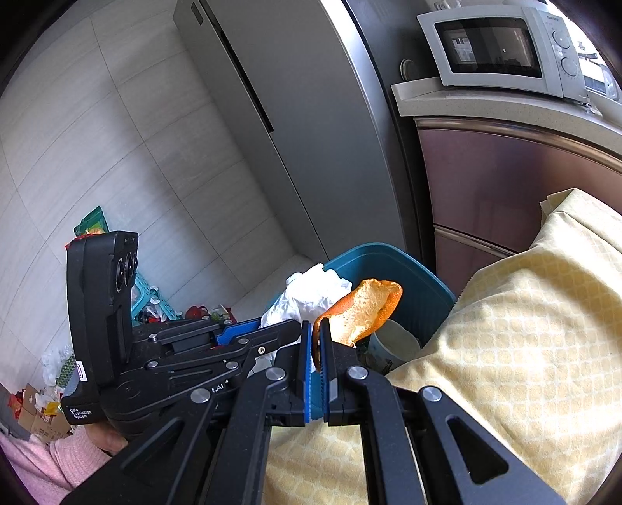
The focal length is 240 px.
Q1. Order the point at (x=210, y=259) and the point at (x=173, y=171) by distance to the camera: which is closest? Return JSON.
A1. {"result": "point at (x=173, y=171)"}

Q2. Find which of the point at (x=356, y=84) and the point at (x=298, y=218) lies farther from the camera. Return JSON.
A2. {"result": "point at (x=298, y=218)"}

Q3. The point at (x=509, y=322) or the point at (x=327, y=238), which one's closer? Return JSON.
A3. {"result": "point at (x=509, y=322)"}

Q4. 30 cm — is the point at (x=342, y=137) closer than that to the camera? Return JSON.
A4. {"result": false}

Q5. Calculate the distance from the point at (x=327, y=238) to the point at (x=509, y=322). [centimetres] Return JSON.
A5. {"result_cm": 98.5}

